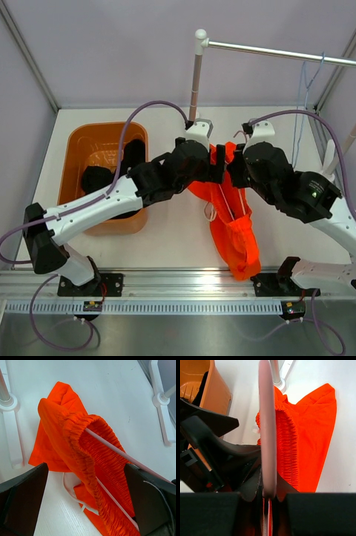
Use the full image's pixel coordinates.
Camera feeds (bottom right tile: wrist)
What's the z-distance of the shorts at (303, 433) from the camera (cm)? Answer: 44.7 centimeters
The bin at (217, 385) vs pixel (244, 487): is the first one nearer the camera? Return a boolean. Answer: false
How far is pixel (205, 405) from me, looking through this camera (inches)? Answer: 15.1 inches
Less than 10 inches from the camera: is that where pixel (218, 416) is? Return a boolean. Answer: true
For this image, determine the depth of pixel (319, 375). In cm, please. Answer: 49.9 centimeters
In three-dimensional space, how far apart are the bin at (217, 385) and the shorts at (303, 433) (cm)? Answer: 29.5 centimeters
